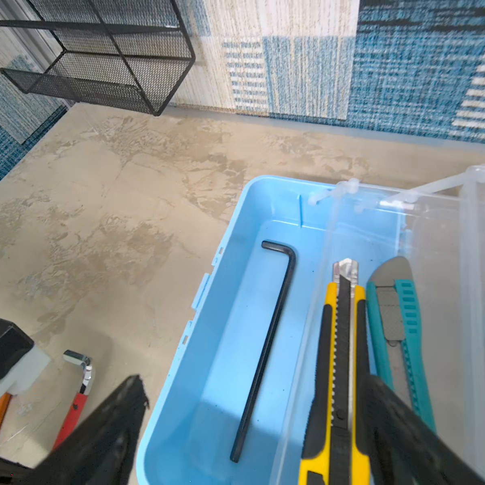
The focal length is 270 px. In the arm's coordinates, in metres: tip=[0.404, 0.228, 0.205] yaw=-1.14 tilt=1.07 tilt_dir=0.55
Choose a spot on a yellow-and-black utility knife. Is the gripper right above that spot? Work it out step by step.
Yellow-and-black utility knife: at (335, 460)
Going straight down, the gripper lands at: (290, 419)
Gap right in the picture ≈ 0.030 m
Gap up in the picture ≈ -0.023 m
Picture right, in the arm's axes = (cos(yaw), sin(yaw)) = (cos(-1.14), sin(-1.14)) = (0.418, -0.909)
Picture up, in the arm's axes = (-sin(yaw), cos(yaw)) = (0.909, 0.418)
Move = gap right × picture right + gap up × picture up = 0.030 × (0.418, -0.909) + (-0.023) × (0.909, 0.418) = (-0.008, -0.037) m
Target = tip + move = (0.404, 0.228) + (-0.008, -0.037) = (0.396, 0.191) m
Distance to move = √((-0.008)² + (-0.037)²) = 0.038 m
Lined up (within 0.02 m)? 0.038 ≥ 0.02, so no
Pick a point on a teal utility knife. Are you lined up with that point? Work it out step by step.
Teal utility knife: at (392, 297)
Going straight down, the gripper lands at: (290, 419)
Gap right in the picture ≈ 0.084 m
Gap up in the picture ≈ 0.064 m
Picture right, in the arm's axes = (cos(yaw), sin(yaw)) = (cos(-1.14), sin(-1.14)) = (0.418, -0.909)
Picture up, in the arm's axes = (-sin(yaw), cos(yaw)) = (0.909, 0.418)
Move = gap right × picture right + gap up × picture up = 0.084 × (0.418, -0.909) + 0.064 × (0.909, 0.418) = (0.093, -0.050) m
Target = tip + move = (0.404, 0.228) + (0.093, -0.050) = (0.497, 0.178) m
Distance to move = √(0.093² + (-0.050)²) = 0.106 m
Lined up (within 0.02 m)? 0.106 ≥ 0.02, so no
